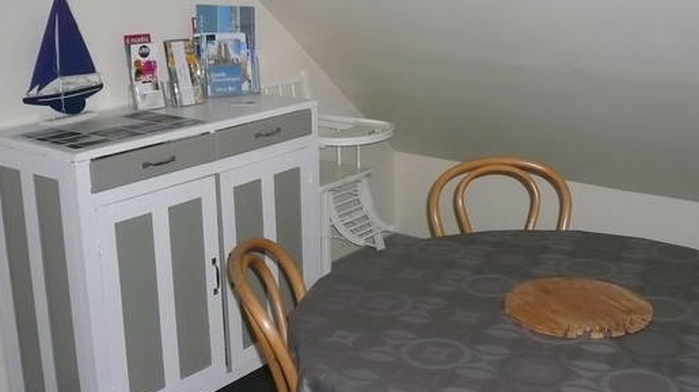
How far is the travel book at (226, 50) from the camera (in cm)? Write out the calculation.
Edge pixels: (225, 4), (225, 96)
Real size: about 32.5 cm
Size in the image = 96 - 4 = 92 px
Focal length: about 870 px
Depth = focal length * real size / size in the image = 870 * 32.5 / 92 = 307.3 cm
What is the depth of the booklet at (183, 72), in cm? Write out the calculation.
Edge pixels: (180, 38), (187, 105)
Real size: about 22.5 cm
Size in the image = sqrt((187 - 180)^2 + (105 - 38)^2) = 67 px
Depth = focal length * real size / size in the image = 870 * 22.5 / 67 = 292.2 cm
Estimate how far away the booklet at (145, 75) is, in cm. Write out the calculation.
Edge pixels: (140, 33), (150, 109)
Real size: about 24.6 cm
Size in the image = sqrt((150 - 140)^2 + (109 - 33)^2) = 77 px
Depth = focal length * real size / size in the image = 870 * 24.6 / 77 = 277.9 cm
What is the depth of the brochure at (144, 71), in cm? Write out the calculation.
Edge pixels: (140, 33), (150, 108)
Real size: about 24.6 cm
Size in the image = sqrt((150 - 140)^2 + (108 - 33)^2) = 76 px
Depth = focal length * real size / size in the image = 870 * 24.6 / 76 = 281.6 cm
